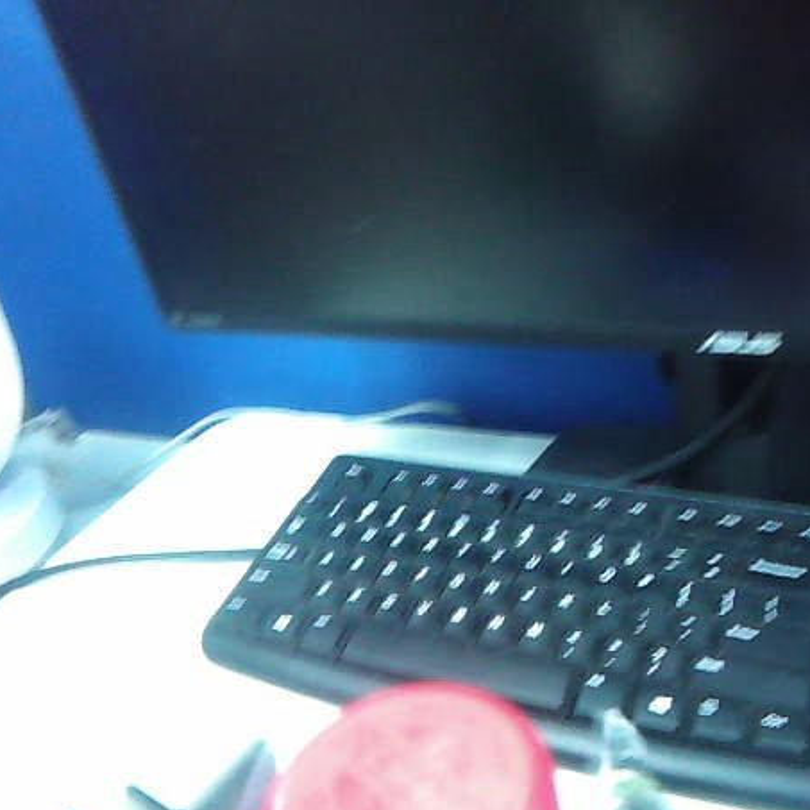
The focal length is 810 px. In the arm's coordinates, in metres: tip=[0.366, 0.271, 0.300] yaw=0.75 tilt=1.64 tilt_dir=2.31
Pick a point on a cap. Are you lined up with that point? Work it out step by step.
Cap: at (415, 775)
Where the gripper would land, going straight down: (438, 743)
Offset right in the image ≈ 0.000 m
Offset up in the image ≈ -0.012 m
Image right, in the arm's axes = (cos(yaw), sin(yaw)) = (cos(0.75), sin(0.75)) = (0.732, 0.682)
Image up, in the arm's axes = (-sin(yaw), cos(yaw)) = (-0.682, 0.732)
Move = offset right × image right + offset up × image up = 0.000 × (0.732, 0.682) + (-0.012) × (-0.682, 0.732) = (0.008, -0.009) m
New position = tip + move = (0.366, 0.271) + (0.008, -0.009) = (0.374, 0.262) m
Distance to move = √(0.008² + (-0.009)²) = 0.012 m
Lined up (within 0.02 m)? 0.012 < 0.02, so yes
